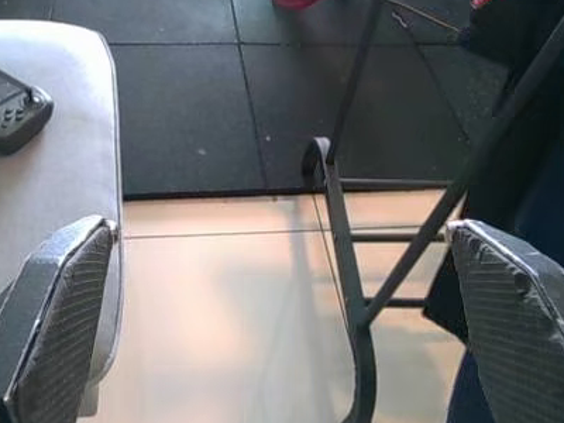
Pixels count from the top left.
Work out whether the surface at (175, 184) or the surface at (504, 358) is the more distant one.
the surface at (175, 184)
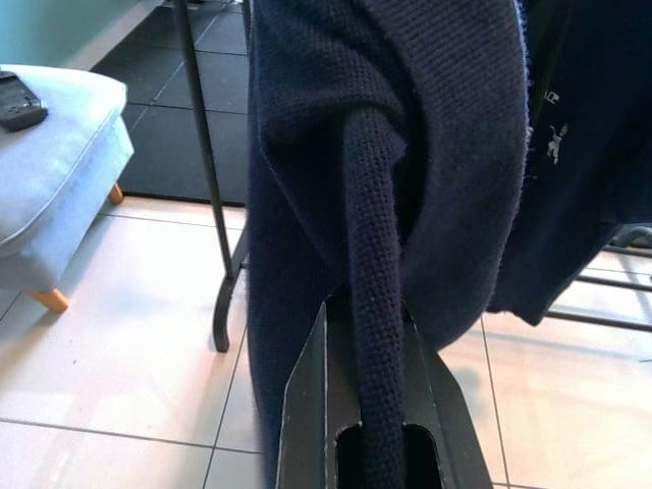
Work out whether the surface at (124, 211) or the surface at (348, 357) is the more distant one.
the surface at (124, 211)
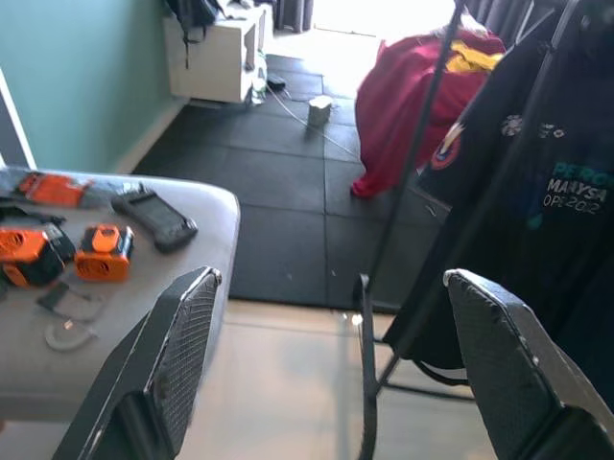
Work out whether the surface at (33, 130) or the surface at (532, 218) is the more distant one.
the surface at (33, 130)
